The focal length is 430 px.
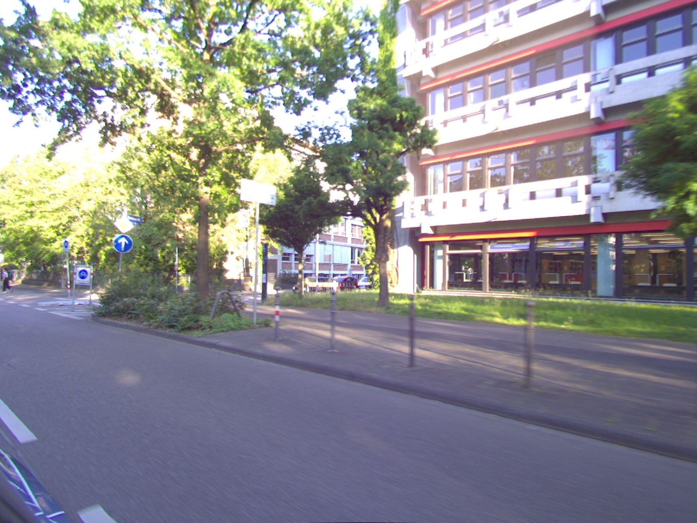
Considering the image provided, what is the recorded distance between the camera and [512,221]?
20672 millimetres

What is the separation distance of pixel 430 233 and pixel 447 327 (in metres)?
13.1

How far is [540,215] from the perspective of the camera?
749 inches

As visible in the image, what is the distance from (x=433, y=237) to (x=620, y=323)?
1350cm

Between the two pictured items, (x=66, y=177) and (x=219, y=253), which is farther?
(x=66, y=177)

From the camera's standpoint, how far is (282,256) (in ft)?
154

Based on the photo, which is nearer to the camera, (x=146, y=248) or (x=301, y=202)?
(x=301, y=202)

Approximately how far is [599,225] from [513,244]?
7.97 meters

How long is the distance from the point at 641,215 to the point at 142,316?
18.2 meters

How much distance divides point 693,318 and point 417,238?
1559 cm

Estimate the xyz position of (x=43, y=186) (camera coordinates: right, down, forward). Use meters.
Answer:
(-25.74, -6.13, 37.74)

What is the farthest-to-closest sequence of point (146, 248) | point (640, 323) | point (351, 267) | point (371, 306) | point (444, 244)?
point (351, 267)
point (146, 248)
point (444, 244)
point (371, 306)
point (640, 323)

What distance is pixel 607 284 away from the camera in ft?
60.0

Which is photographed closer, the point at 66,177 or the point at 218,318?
the point at 218,318

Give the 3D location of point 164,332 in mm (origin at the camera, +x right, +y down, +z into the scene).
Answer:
(-4272, 1593, 10273)

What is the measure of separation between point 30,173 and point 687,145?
1715 inches

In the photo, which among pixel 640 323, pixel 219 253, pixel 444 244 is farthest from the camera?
pixel 219 253

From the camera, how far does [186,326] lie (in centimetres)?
991

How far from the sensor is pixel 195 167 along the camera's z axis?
14617mm

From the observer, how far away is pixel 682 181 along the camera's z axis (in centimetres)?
854

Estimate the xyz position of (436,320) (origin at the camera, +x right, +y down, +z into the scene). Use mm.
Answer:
(2553, 1649, 12465)

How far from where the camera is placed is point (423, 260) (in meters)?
26.5

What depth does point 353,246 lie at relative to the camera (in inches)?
2519
